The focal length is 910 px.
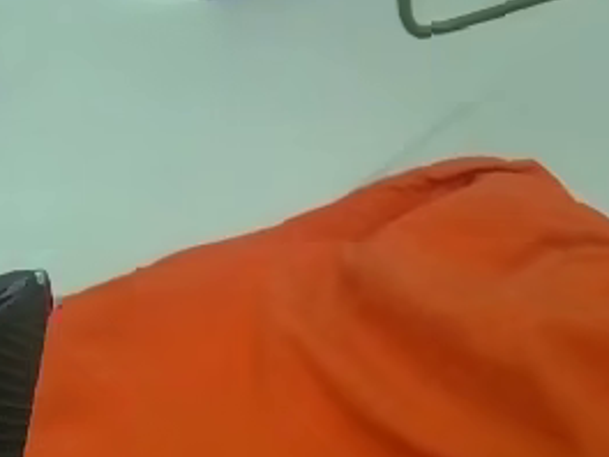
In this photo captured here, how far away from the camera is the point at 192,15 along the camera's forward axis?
60.4 centimetres

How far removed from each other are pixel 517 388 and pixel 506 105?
0.26 m

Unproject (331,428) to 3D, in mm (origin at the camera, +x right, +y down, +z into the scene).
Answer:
(8, 62, 287)

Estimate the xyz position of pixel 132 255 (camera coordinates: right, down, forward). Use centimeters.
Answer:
(-7.3, 1.1, 38.9)

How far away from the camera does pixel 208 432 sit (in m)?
0.29

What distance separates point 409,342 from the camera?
0.963 ft

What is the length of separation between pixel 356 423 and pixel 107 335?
0.315ft

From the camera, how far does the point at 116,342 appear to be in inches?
12.59

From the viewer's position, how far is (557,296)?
28.2 cm

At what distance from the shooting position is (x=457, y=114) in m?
0.48

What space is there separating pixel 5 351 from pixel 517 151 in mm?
391

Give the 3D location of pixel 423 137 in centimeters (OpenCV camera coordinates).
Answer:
(6.0, -4.6, 46.5)

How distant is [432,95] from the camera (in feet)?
1.64

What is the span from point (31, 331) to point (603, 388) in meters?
0.20

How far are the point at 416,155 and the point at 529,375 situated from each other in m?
0.20

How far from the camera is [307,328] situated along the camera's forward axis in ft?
1.03

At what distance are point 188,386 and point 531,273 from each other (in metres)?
0.12

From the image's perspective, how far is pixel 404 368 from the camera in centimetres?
29.2
